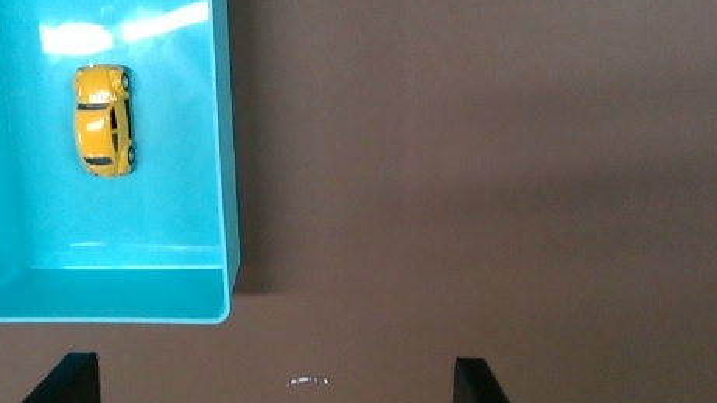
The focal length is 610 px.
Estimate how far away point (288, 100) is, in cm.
56.5
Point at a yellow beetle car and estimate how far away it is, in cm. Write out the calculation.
Pixel: (101, 86)
Edge pixels: (99, 64), (107, 175)
Span in the image = √((107 - 99)² + (175 - 64)²) = 111 px
Physical span ≈ 10.3 cm
Depth = focal length × physical span / span in the image = 610 × 10.3 / 111 = 56.6 cm
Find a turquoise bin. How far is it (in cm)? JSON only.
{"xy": [16, 5], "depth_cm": 56.1}
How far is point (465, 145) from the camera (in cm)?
56.3
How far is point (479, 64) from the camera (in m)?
0.548
